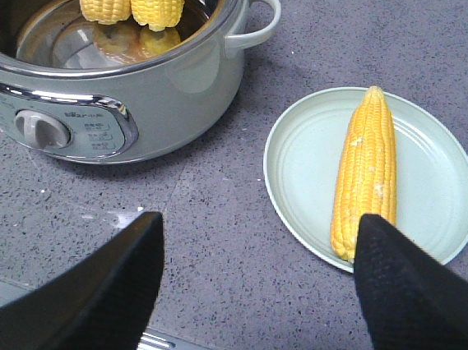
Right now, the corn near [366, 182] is 24.0 cm from the gripper tips.
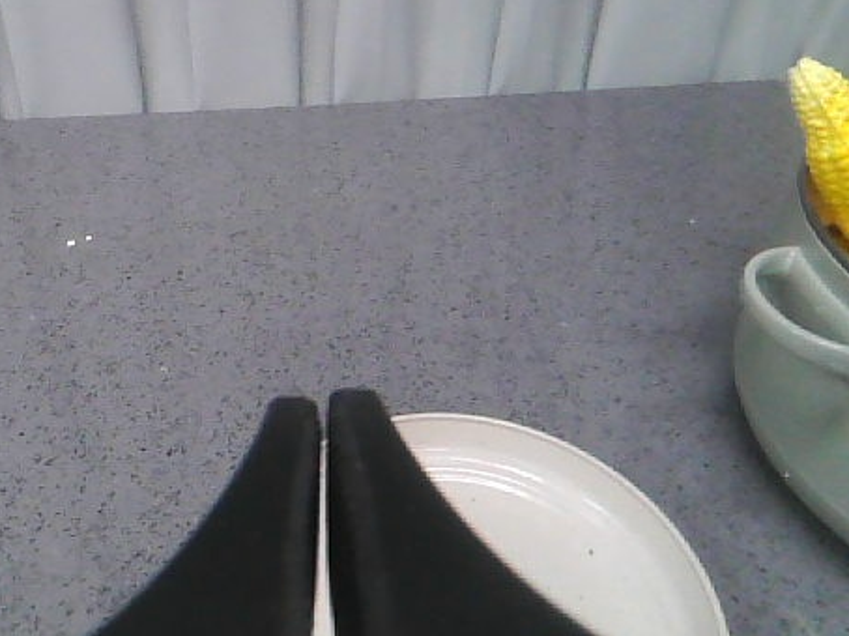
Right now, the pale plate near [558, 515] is 33.2 cm from the gripper tips.
